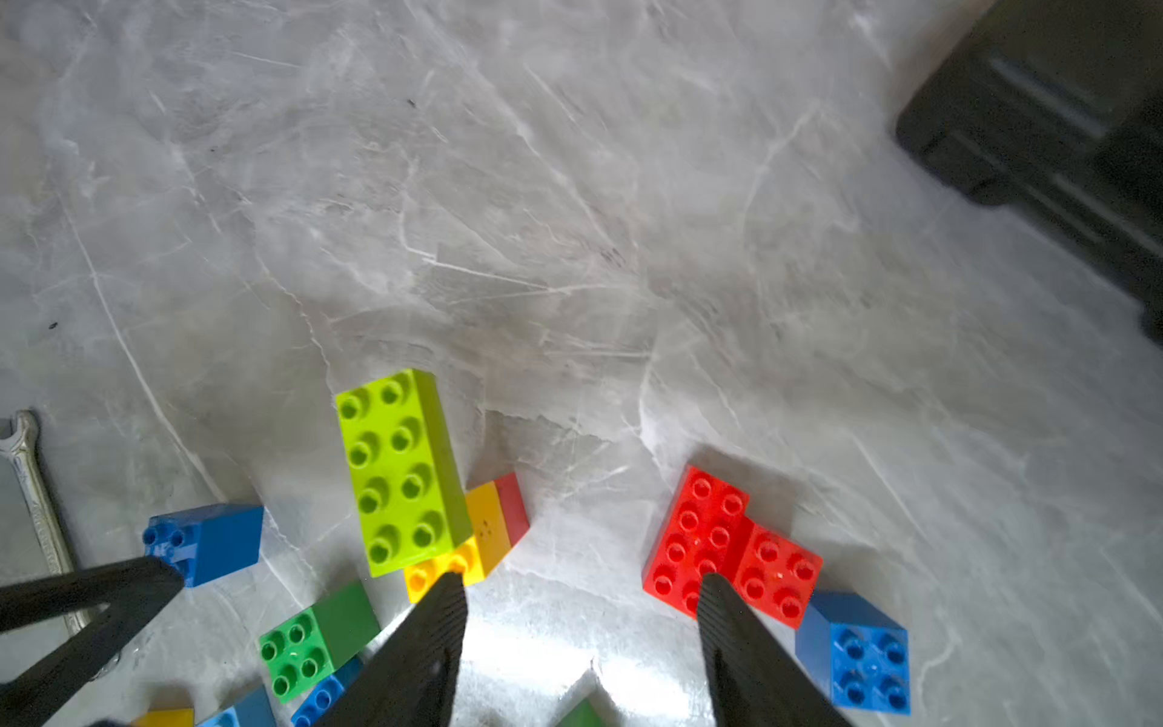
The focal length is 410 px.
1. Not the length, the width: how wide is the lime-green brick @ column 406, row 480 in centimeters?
Best guess: 3.6 cm.
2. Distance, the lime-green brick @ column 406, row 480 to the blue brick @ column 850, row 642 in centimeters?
Around 19.2 cm, point to point.
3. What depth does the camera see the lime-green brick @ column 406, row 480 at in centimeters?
Depth: 14.5 cm.
